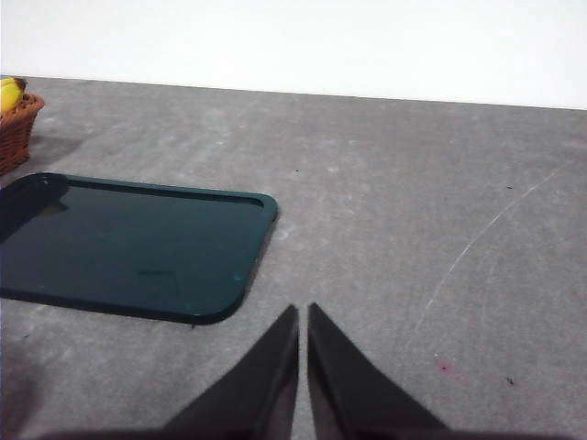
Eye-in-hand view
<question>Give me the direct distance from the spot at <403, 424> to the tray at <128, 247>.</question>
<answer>31 centimetres.</answer>
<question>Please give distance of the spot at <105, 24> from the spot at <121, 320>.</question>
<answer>59 centimetres.</answer>
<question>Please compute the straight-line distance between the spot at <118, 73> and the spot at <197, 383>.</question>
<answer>65 centimetres.</answer>
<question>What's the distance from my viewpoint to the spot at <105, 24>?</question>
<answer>68 centimetres.</answer>
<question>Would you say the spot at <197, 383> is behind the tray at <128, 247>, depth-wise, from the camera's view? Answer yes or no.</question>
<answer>No.</answer>
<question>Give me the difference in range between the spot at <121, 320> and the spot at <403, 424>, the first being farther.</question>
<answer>21 centimetres.</answer>
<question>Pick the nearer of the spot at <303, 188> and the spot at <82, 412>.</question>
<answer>The spot at <82, 412>.</answer>
